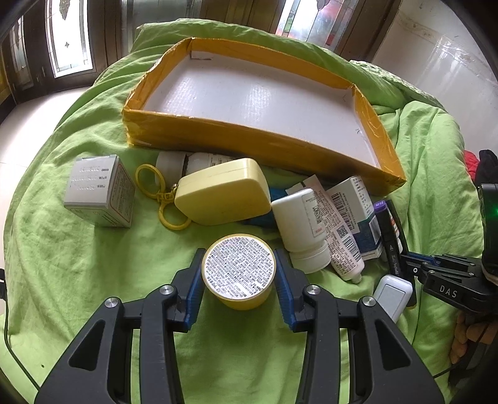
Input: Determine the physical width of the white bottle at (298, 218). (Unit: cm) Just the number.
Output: 3.1
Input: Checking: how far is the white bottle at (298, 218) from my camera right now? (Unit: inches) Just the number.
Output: 4.8
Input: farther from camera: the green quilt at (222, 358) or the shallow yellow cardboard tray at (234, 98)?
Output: shallow yellow cardboard tray
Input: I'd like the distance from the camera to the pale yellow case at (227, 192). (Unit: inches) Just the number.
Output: 4.5
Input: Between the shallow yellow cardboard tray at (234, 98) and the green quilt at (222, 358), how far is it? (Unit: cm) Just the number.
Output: 25.8
